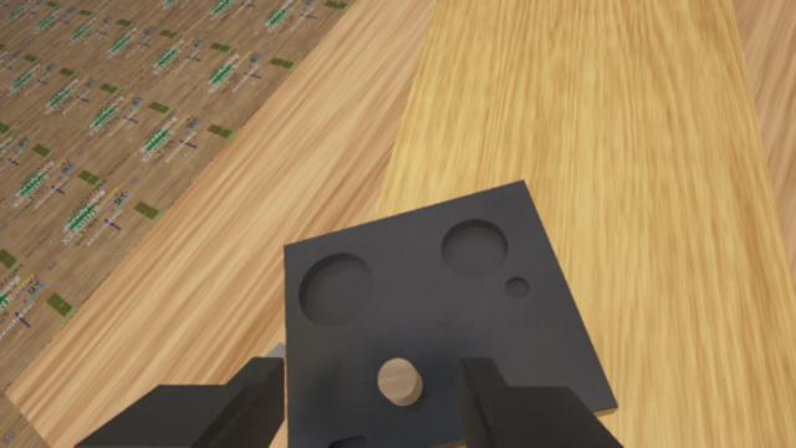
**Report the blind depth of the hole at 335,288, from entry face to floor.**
approximately 1.1 centimetres

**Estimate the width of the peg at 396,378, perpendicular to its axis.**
approximately 2.1 centimetres

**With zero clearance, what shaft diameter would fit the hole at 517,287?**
approximately 1.4 centimetres

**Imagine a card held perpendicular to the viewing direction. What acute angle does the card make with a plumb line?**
approximately 55°

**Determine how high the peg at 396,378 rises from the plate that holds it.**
approximately 1.6 centimetres

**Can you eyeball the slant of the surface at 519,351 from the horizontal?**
approximately 0°

